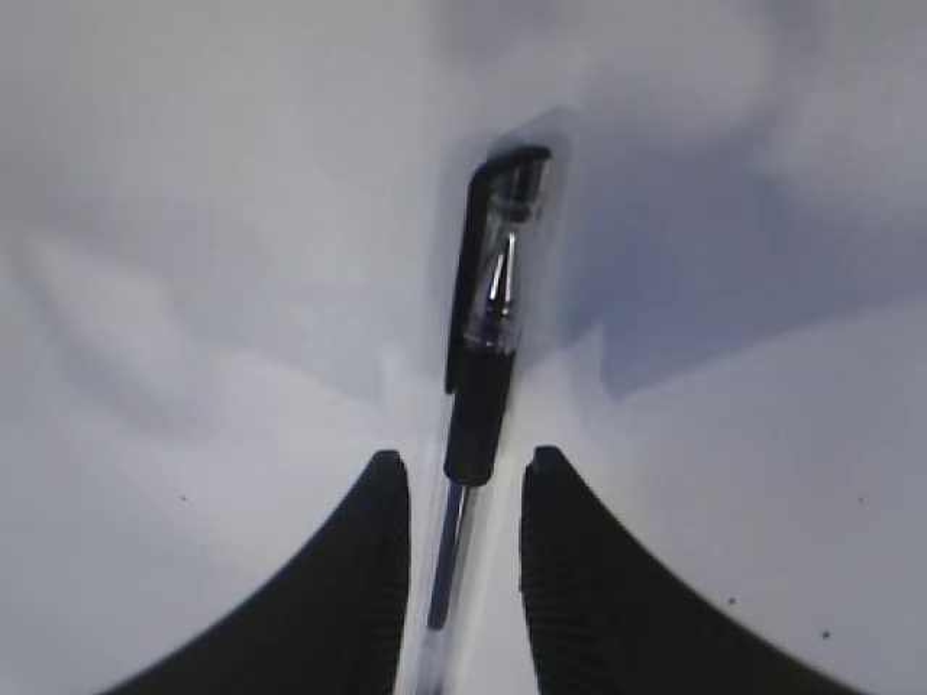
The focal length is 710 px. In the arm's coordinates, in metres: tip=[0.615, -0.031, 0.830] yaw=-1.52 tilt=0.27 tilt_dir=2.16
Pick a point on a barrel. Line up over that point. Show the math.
Barrel: at (461, 461)
Where the gripper would land: (479, 401)
Gap right in the image ≈ -0.003 m
Gap up in the image ≈ -0.015 m
Image right, in the arm's axes = (cos(yaw), sin(yaw)) = (cos(-1.52), sin(-1.52)) = (0.051, -0.999)
Image up, in the arm's axes = (-sin(yaw), cos(yaw)) = (0.999, 0.051)
Move = gap right × image right + gap up × image up = -0.003 × (0.051, -0.999) + (-0.015) × (0.999, 0.051) = (-0.015, 0.002) m
Goal = tip + move = (0.615, -0.031) + (-0.015, 0.002) = (0.600, -0.029) m
Distance to move = √((-0.015)² + 0.002²) = 0.015 m
Lined up before moving (within 0.02 m)? 0.015 < 0.02, so yes
